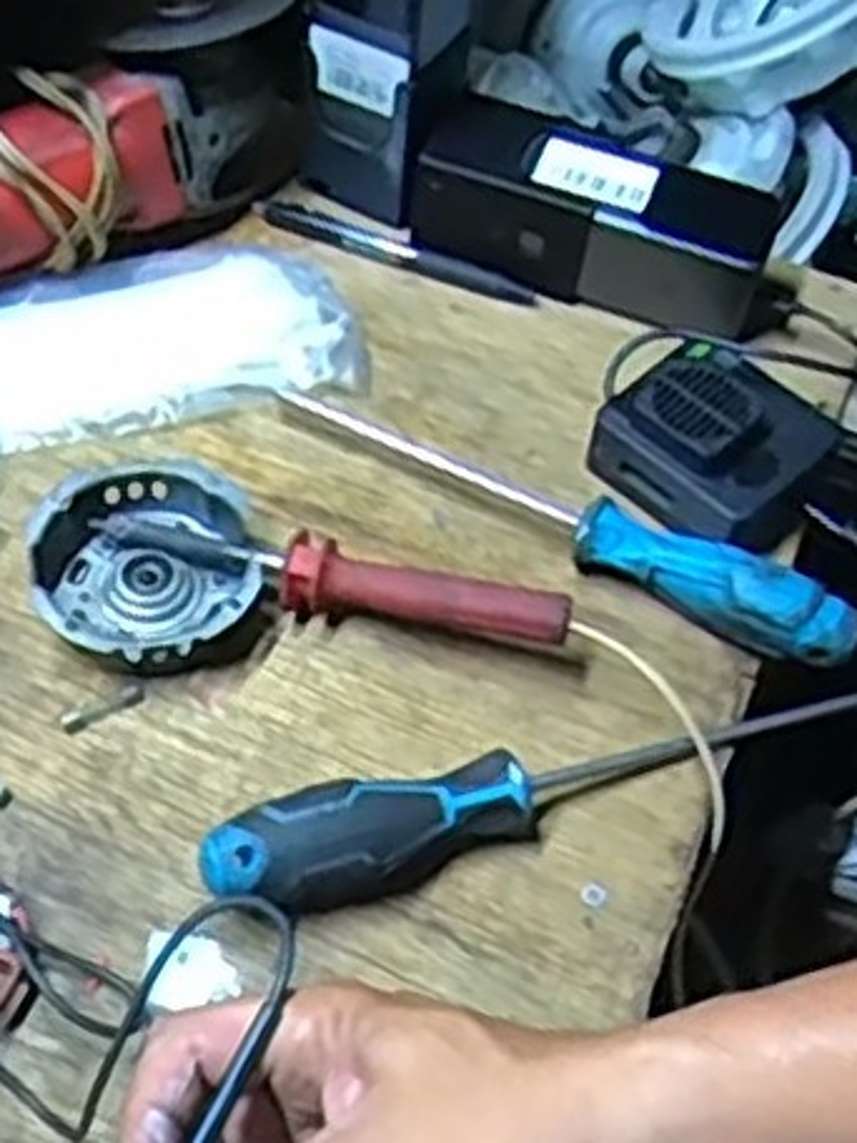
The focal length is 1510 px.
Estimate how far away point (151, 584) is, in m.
0.556
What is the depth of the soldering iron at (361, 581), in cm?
56.7
